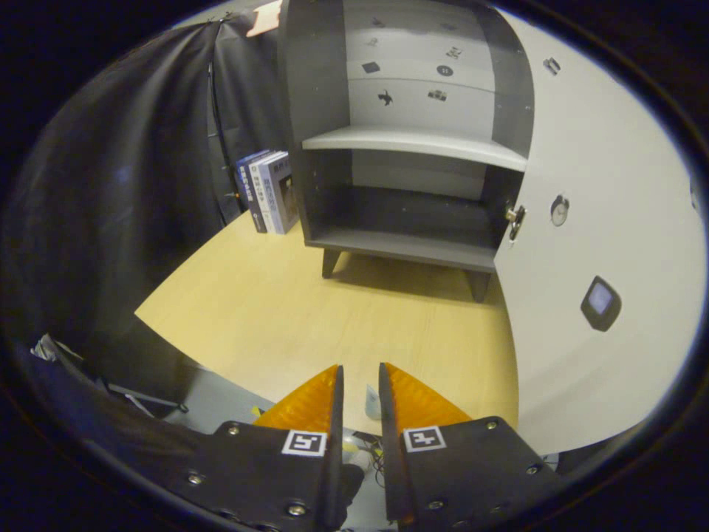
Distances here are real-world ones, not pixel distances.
Query: Can you measure point (417, 274) to point (249, 301)?
Result: I get 15.0in.
Query: How much distance lies between point (447, 327) and point (446, 336), point to point?
Result: It comes to 0.9in.
Query: Report the depth value at point (193, 262).
Result: Close to 24.5in.
Query: please estimate depth for point (249, 301)
Result: Roughly 19.6in from the viewpoint.
Query: closer one? point (417, 274) / point (447, 327)
Result: Going with point (447, 327).
Query: Compute the depth of point (337, 315) in camera coordinates.
Result: The depth is 18.0in.
Query: Please tell me the depth of point (348, 349) as seen from the camera.
Result: Estimated at 15.6in.
